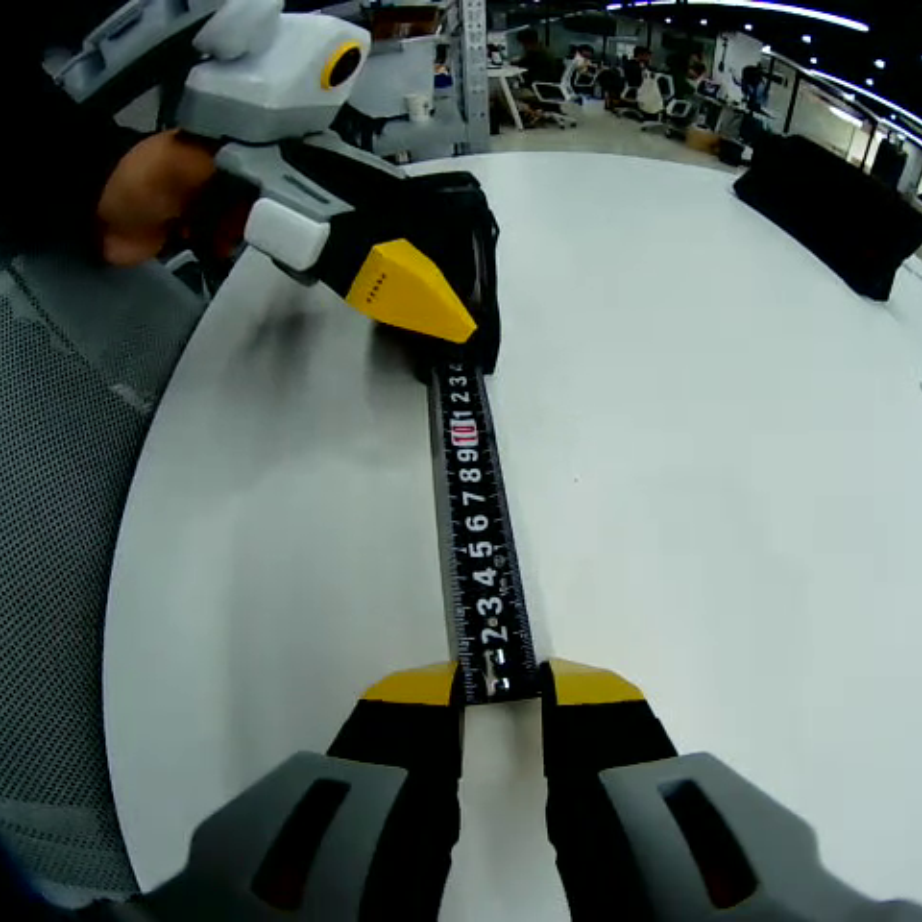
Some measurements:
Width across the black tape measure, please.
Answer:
24 millimeters
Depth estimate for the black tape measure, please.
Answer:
124 millimeters
